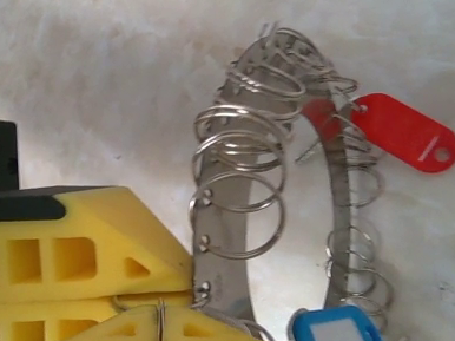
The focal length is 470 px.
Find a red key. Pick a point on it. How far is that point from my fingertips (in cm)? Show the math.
Where the fingertips would meet: pixel (162, 331), depth ≈ 9.3 cm
Red key: pixel (393, 126), depth ≈ 21.2 cm
Ahead = object depth - fingertip depth = 21.2 - 9.3 = 11.9 cm
Right of the fingertips ≈ 10.7 cm
Down from the fingertips ≈ -4.9 cm
Total distance = sqrt(ahead^2 + right^2 + down^2) = sqrt(11.9^2 + 10.7^2 + (-4.9)^2) = 16.7 cm
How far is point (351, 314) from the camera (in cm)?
14.8
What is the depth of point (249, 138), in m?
0.138
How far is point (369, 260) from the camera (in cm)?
21.9
